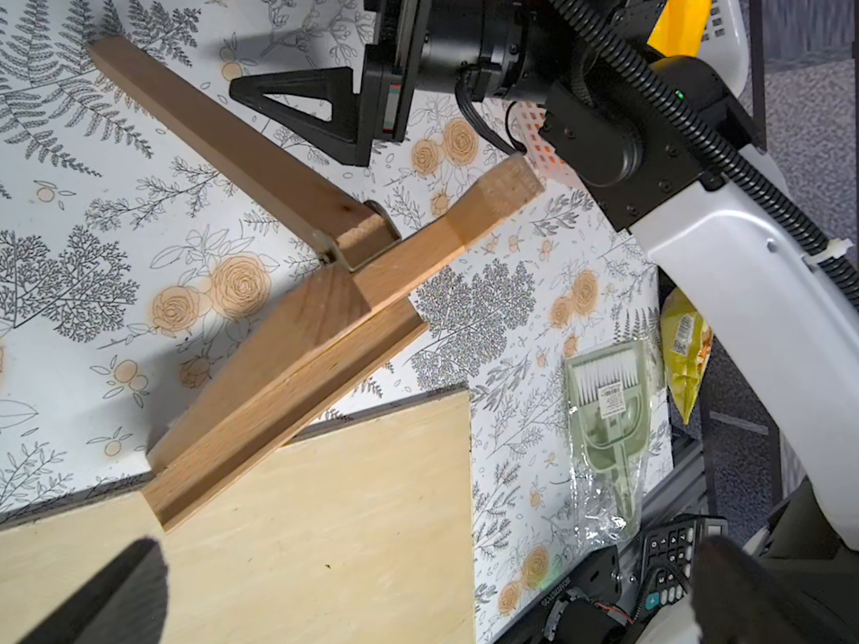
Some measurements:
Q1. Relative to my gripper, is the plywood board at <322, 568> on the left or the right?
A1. Left.

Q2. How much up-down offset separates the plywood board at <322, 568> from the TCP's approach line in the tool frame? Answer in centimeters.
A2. Down 28.4 centimeters.

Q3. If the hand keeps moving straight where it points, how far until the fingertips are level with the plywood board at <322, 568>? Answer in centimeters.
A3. 19.4 centimeters.

